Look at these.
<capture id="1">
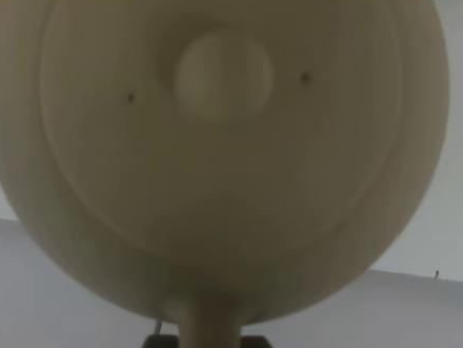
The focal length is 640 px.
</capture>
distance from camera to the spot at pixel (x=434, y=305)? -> 35.8 cm
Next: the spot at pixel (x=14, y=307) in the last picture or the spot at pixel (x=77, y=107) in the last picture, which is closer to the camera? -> the spot at pixel (x=77, y=107) in the last picture
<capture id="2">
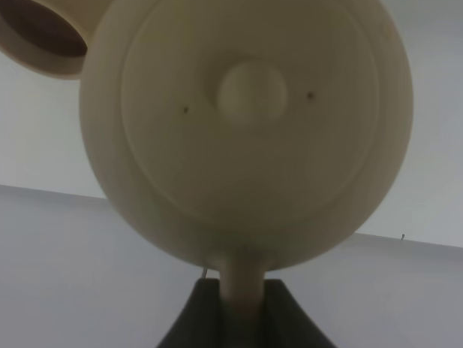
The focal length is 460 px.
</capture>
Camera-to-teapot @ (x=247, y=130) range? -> 10.1 cm
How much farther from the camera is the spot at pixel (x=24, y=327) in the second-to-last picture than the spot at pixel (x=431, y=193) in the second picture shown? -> 8.5 cm
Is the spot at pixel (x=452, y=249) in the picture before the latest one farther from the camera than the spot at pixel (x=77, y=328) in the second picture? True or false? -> false
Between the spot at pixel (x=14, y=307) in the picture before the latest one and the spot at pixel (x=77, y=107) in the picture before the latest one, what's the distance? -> 33.7 cm
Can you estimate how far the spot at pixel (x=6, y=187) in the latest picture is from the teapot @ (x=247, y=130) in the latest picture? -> 43.0 cm
